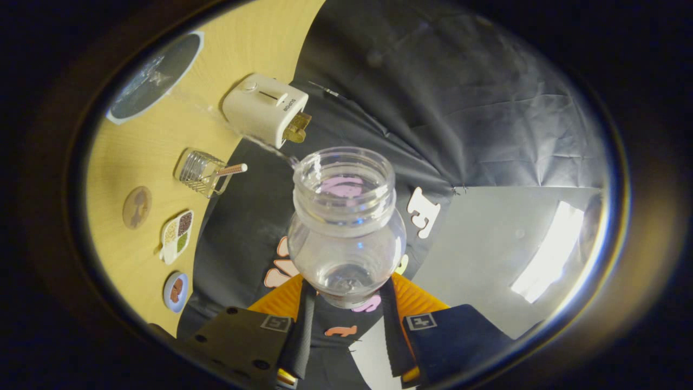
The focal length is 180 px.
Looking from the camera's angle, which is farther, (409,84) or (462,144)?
(462,144)

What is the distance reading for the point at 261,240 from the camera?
0.714 meters

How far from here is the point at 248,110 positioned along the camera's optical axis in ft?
0.890

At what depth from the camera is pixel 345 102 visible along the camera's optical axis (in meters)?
0.794

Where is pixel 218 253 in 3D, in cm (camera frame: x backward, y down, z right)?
(-62.3, 27.6, -60.0)

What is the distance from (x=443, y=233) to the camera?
1.175m

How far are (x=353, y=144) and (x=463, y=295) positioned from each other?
1.428m

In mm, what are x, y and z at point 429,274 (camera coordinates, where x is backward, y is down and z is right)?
(-1179, 657, 624)

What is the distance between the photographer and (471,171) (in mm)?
925

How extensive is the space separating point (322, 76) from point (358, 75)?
181 millimetres

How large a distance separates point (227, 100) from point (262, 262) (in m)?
0.754

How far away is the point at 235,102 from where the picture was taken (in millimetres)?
250

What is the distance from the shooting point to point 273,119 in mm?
297

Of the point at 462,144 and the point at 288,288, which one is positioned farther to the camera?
the point at 462,144

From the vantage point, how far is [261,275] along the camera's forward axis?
27.82 inches

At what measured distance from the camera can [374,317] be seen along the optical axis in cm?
99.4

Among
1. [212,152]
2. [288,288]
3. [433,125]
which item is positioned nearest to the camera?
[288,288]

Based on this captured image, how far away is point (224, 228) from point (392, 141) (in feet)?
3.302

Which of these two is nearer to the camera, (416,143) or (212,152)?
(212,152)

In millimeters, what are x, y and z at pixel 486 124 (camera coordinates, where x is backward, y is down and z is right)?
(-556, -407, 637)

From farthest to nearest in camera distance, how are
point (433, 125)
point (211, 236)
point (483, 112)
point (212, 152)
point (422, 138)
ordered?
1. point (422, 138)
2. point (433, 125)
3. point (211, 236)
4. point (483, 112)
5. point (212, 152)

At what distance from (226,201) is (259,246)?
10.96 inches

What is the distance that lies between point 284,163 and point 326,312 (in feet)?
3.123
